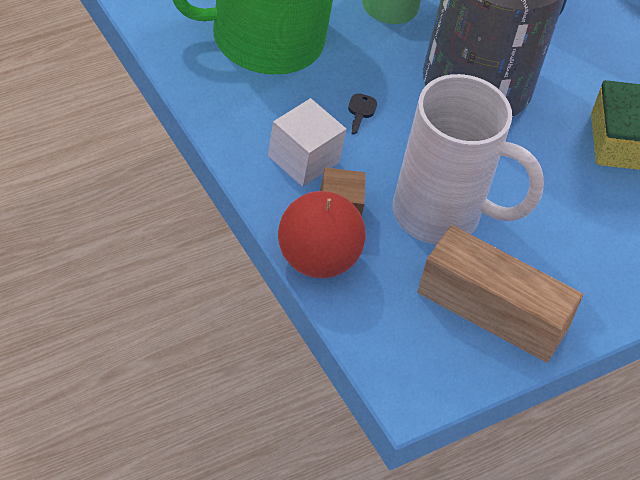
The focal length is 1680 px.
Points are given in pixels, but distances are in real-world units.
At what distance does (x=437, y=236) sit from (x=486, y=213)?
0.039 m

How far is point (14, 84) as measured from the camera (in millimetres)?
2381

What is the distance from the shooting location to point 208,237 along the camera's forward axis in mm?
2256

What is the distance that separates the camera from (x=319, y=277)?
116.4 centimetres

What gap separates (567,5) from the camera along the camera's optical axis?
1.390 m

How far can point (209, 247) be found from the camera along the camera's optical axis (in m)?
2.246

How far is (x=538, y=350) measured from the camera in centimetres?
115.5

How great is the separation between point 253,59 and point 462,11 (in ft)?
0.560

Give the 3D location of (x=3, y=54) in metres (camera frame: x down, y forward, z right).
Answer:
(-0.266, 2.414, -0.454)

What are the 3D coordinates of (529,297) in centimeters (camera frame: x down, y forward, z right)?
(3.9, 114.1, 14.2)

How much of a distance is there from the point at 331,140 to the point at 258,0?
0.394ft

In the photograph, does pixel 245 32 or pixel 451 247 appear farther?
pixel 245 32

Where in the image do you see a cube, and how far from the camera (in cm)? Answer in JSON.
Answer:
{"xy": [306, 142], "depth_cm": 120.7}

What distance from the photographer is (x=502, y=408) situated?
1.144 meters

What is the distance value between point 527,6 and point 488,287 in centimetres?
20.8

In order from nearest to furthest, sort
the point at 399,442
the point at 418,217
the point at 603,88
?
the point at 399,442, the point at 418,217, the point at 603,88

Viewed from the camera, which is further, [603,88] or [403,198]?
[603,88]

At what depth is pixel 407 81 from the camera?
1312 mm

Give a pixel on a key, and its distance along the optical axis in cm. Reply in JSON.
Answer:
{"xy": [361, 109], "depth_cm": 128.2}
